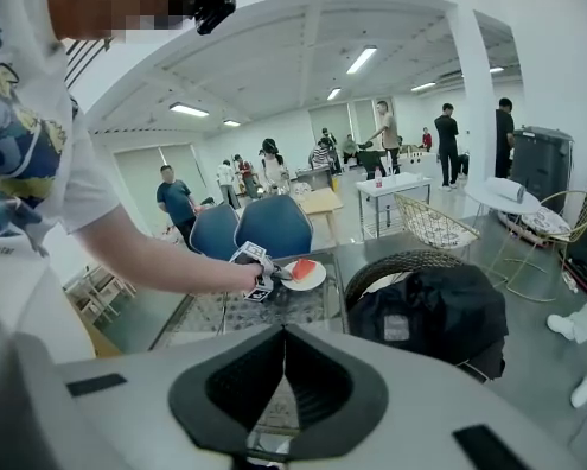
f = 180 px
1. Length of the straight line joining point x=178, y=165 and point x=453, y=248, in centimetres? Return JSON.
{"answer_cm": 592.6}
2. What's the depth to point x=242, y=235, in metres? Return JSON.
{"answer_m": 1.014}
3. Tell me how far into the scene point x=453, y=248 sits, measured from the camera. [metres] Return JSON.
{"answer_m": 0.739}
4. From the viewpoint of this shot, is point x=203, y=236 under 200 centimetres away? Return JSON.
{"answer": true}
